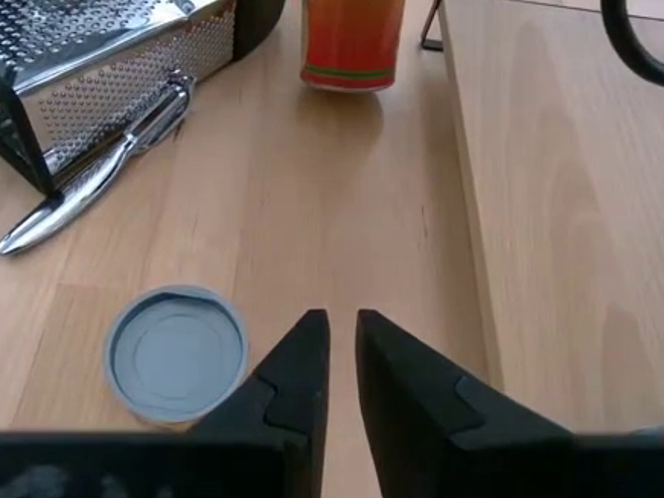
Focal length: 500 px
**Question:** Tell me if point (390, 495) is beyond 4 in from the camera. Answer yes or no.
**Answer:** no

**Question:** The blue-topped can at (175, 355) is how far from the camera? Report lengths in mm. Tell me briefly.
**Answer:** The camera sees the blue-topped can at (175, 355) at a depth of 223 mm.

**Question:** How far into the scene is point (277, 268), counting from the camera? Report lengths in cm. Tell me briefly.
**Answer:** The distance from the camera to point (277, 268) is 28.6 cm.

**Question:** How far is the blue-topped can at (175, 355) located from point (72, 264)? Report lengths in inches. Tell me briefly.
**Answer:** Point (72, 264) lies at a distance from the blue-topped can at (175, 355) of about 3.7 in.

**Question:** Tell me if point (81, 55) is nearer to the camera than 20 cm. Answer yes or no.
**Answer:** no

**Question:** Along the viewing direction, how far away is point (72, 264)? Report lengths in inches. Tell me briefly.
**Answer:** Point (72, 264) lies at roughly 10.5 in from the camera.

